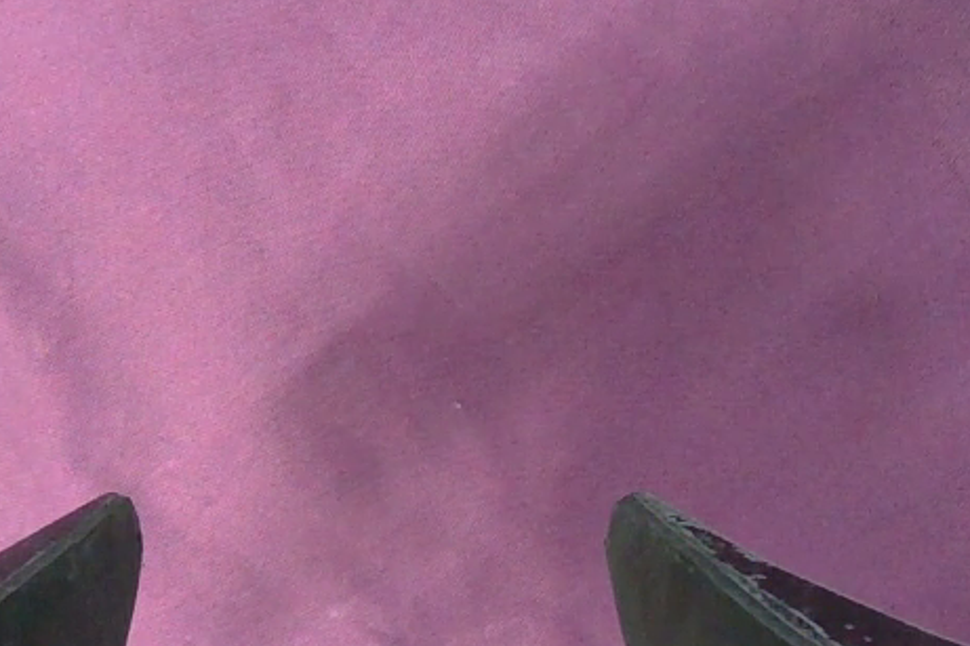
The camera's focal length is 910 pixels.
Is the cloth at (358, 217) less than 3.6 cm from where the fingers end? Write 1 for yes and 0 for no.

0

